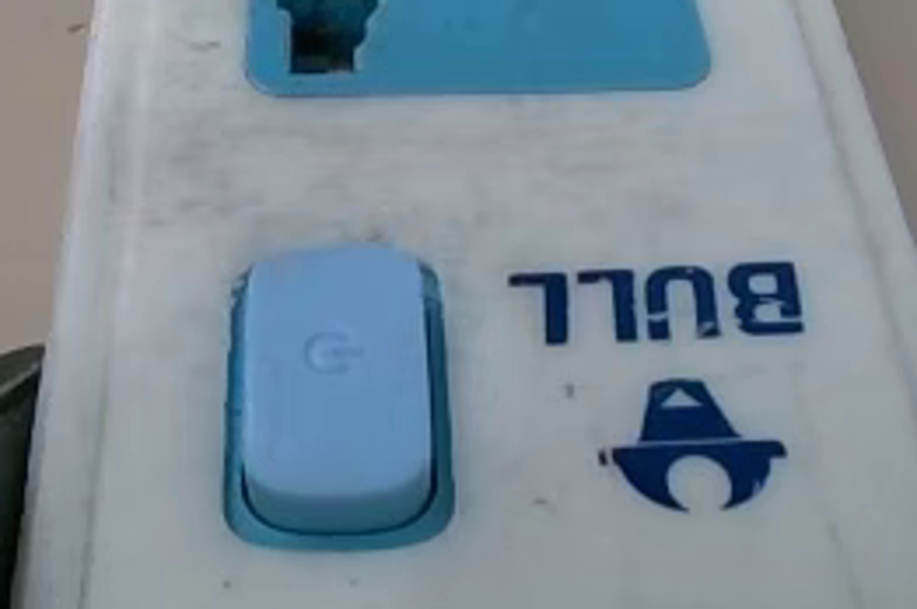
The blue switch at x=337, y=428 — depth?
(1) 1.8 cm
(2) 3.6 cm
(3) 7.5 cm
3
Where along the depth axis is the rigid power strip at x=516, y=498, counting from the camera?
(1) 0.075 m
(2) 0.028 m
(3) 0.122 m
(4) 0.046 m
1
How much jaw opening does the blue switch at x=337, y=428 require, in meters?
0.011 m.
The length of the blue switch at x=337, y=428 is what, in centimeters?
1.8 cm.
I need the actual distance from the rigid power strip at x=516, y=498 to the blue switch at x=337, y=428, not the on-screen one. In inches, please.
0.4 in.
